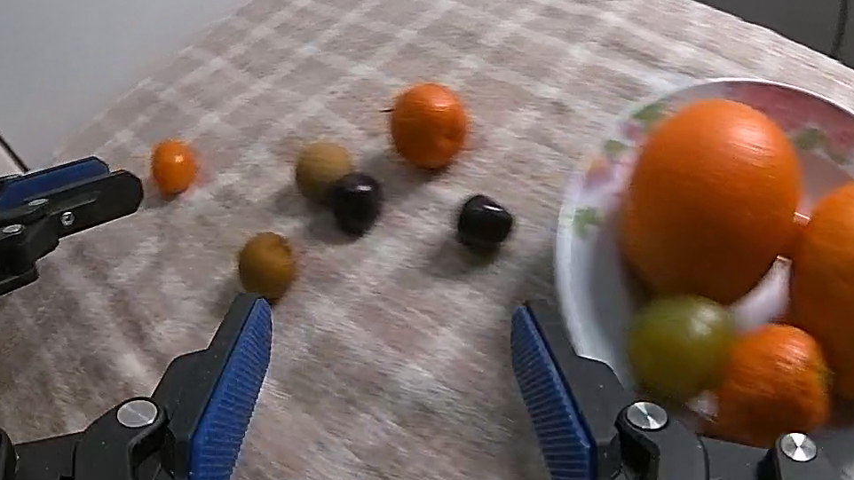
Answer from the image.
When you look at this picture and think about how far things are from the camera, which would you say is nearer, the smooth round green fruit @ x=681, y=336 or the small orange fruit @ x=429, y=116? smooth round green fruit
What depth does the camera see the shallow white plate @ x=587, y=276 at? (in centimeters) 17.1
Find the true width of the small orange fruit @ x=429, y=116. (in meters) 0.034
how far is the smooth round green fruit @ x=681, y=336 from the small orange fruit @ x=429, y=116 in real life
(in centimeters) 14.1
